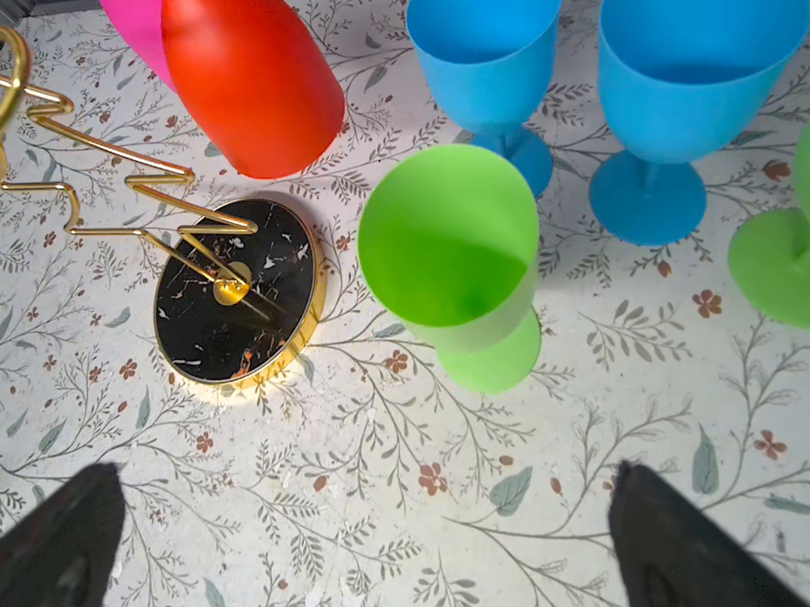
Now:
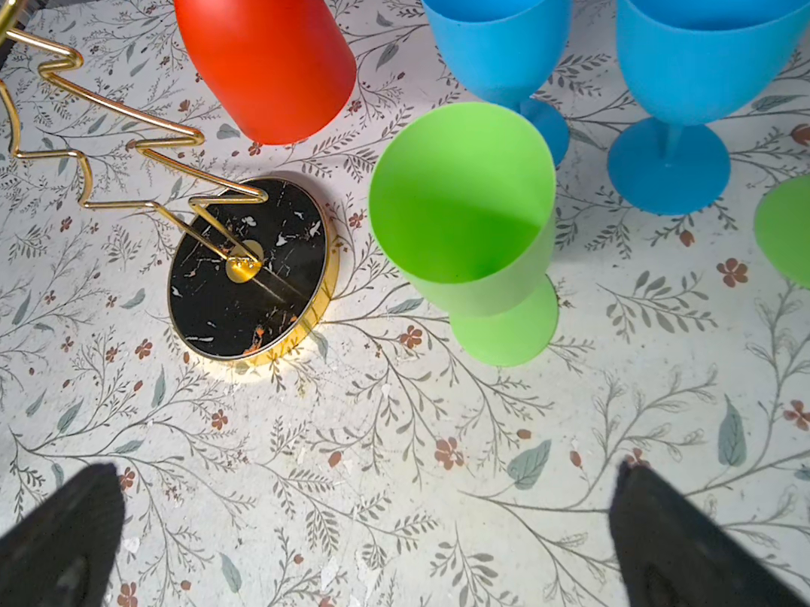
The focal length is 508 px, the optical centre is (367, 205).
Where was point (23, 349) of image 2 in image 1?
[4, 367]
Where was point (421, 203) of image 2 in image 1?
[408, 239]
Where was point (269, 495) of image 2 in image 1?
[253, 519]
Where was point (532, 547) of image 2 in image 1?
[513, 574]
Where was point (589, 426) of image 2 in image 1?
[569, 454]
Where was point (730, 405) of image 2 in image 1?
[704, 433]
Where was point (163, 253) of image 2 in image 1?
[149, 272]
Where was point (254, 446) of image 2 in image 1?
[240, 469]
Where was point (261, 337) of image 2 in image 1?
[249, 361]
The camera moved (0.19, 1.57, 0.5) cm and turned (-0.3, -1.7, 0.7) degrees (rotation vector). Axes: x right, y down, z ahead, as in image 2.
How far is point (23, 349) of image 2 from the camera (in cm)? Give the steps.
Match in image 1: (4, 367)
Lens distortion: small, but non-square pixels can throw off triangulation
Depth ≈ 49.7 cm
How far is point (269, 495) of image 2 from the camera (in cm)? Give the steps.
Match in image 1: (253, 519)
Lens distortion: small, but non-square pixels can throw off triangulation
Depth ≈ 35.6 cm
